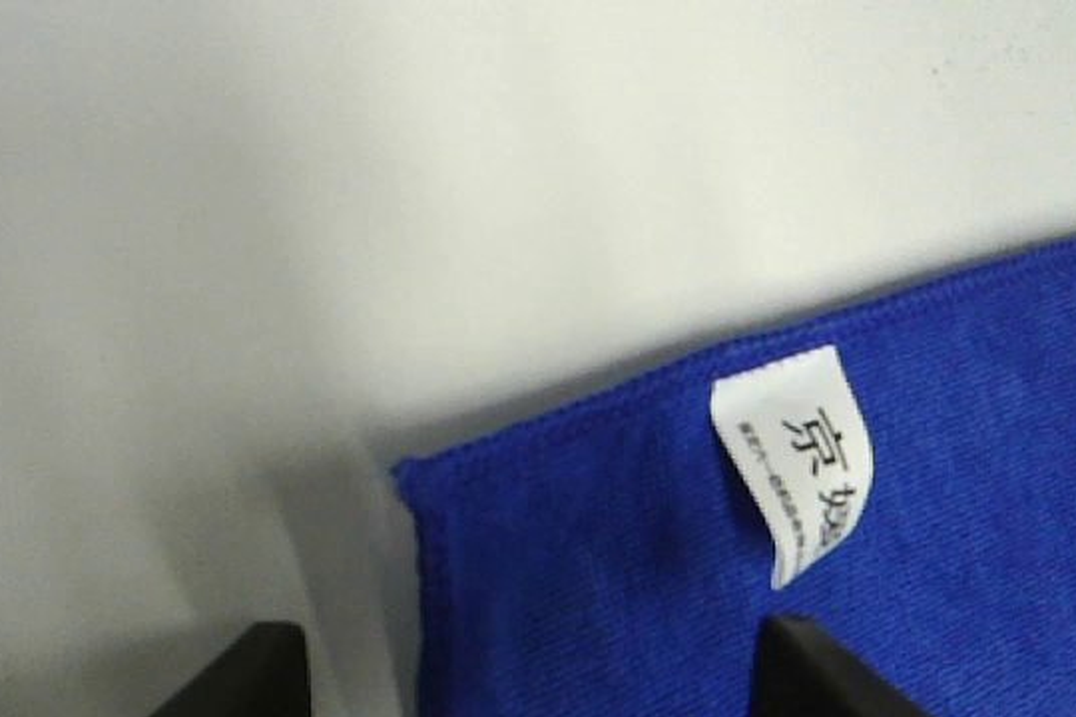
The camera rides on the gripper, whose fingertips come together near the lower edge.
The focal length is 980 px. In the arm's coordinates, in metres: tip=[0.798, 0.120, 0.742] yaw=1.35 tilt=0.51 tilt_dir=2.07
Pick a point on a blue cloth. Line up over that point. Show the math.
Blue cloth: at (596, 546)
Going straight down, the gripper lands at: (481, 664)
Gap right in the picture: about 0.018 m
Gap up in the picture: about 0.014 m
Picture right, in the arm's axes = (cos(yaw), sin(yaw)) = (cos(1.35), sin(1.35)) = (0.219, 0.976)
Picture up, in the arm's axes = (-sin(yaw), cos(yaw)) = (-0.976, 0.219)
Move = gap right * picture right + gap up * picture up = 0.018 * (0.219, 0.976) + 0.014 * (-0.976, 0.219) = (-0.010, 0.021) m
Goal = tip + move = (0.798, 0.120) + (-0.010, 0.021) = (0.788, 0.141) m
Length of the move = sqrt((-0.010)^2 + 0.021^2) = 0.023 m
Lined up before the move (within 0.02 m)? 0.023 >= 0.02, so no
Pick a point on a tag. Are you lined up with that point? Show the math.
Tag: at (792, 429)
Going straight down, the gripper lands at: (481, 664)
Gap right in the picture: about 0.050 m
Gap up in the picture: about 0.032 m
Picture right, in the arm's axes = (cos(yaw), sin(yaw)) = (cos(1.35), sin(1.35)) = (0.219, 0.976)
Picture up, in the arm's axes = (-sin(yaw), cos(yaw)) = (-0.976, 0.219)
Move = gap right * picture right + gap up * picture up = 0.050 * (0.219, 0.976) + 0.032 * (-0.976, 0.219) = (-0.020, 0.056) m
Goal = tip + move = (0.798, 0.120) + (-0.020, 0.056) = (0.778, 0.176) m
Length of the move = sqrt((-0.020)^2 + 0.056^2) = 0.059 m
Lined up (within 0.02 m)? 0.059 >= 0.02, so no
